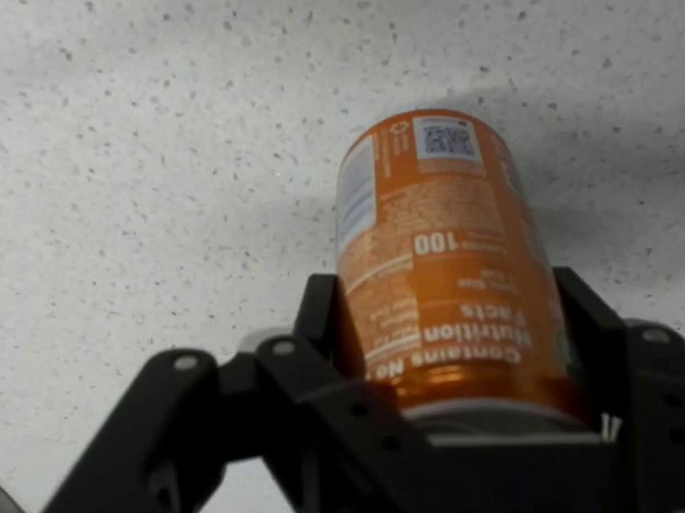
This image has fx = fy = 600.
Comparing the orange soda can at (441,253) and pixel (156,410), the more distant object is the orange soda can at (441,253).
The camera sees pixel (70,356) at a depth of 30.6 cm.
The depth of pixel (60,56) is 20.4 cm.
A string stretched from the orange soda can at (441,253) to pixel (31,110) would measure 16.6 cm.
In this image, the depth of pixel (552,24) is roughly 19.0 cm.
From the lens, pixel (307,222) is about 24.5 cm away.
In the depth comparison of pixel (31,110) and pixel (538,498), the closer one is pixel (538,498).
